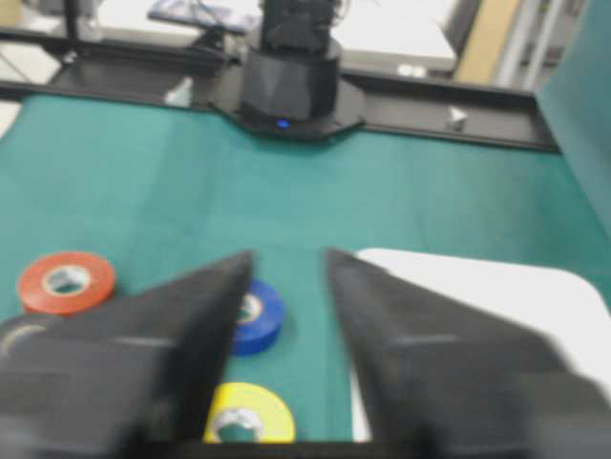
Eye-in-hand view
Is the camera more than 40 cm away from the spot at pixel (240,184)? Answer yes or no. Yes.
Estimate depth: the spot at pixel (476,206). 67.3 cm.
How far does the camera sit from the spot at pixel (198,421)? 7.8 cm.
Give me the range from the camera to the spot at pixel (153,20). 109.4 cm.
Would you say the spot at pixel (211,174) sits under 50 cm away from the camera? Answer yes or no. No.
